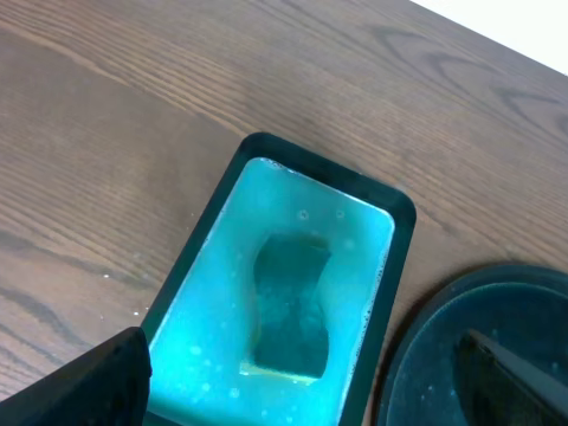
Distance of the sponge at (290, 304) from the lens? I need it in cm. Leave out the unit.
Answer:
33.0
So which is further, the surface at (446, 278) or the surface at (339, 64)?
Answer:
surface at (339, 64)
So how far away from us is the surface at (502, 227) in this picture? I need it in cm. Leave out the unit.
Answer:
43.2
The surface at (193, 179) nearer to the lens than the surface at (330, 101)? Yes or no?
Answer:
Yes.
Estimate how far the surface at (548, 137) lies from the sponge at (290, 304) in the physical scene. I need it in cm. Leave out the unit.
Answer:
43.2
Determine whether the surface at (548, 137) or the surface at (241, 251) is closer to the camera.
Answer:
surface at (241, 251)
